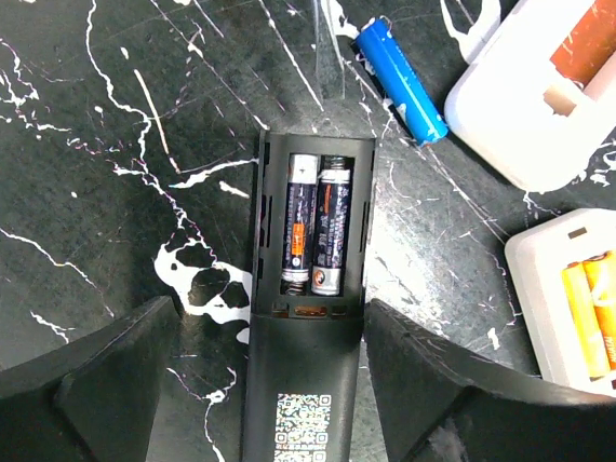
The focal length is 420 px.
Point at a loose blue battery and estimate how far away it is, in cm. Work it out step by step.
Pixel: (400, 78)
Edges: (367, 27), (435, 141)
Size in the image = √((435 - 367)² + (141 - 27)²) = 133 px
True size ≈ 4.2 cm
Distance = focal length · true size / size in the image = 420 · 4.2 / 133 = 13.3 cm
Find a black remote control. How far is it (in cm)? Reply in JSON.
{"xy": [303, 422], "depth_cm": 14.6}
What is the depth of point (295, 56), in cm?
14.0
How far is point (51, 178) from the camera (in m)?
0.143
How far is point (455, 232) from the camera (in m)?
0.154
